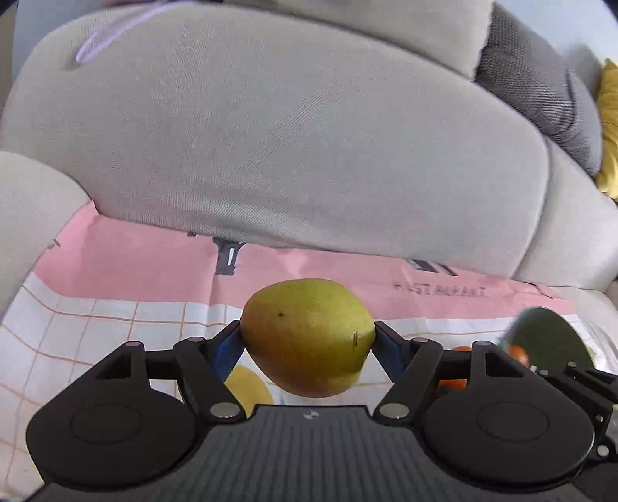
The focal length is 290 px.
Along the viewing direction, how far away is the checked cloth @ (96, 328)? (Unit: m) about 0.197 m
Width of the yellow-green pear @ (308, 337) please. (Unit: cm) about 6.0 cm
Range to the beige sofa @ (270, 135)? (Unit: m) about 0.302 m
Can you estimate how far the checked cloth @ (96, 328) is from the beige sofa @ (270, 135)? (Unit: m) about 0.268 m
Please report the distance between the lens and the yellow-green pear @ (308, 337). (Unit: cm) about 11.2 cm
